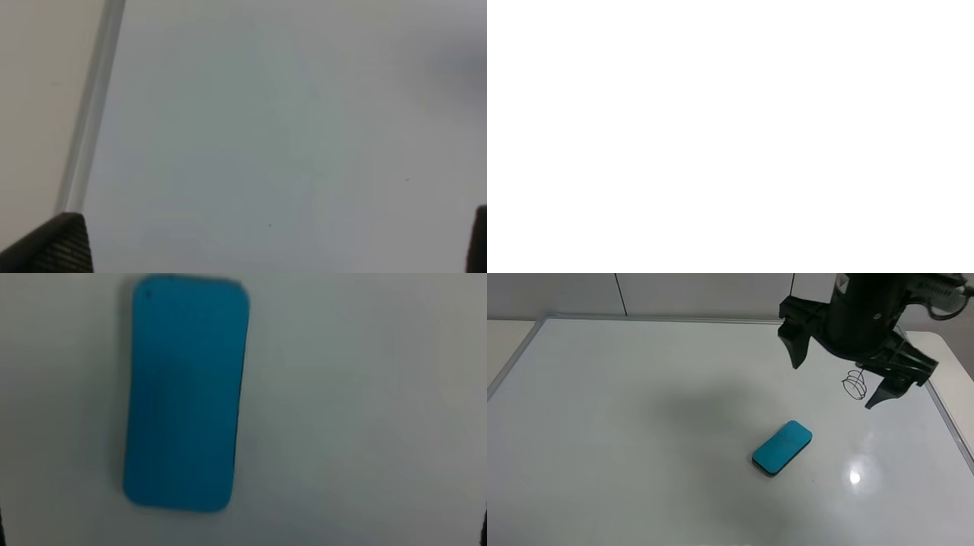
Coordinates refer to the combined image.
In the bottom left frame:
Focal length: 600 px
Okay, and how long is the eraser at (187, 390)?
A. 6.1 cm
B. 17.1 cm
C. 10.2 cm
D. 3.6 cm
C

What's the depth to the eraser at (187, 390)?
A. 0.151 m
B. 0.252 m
B

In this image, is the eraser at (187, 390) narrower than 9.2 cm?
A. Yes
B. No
A

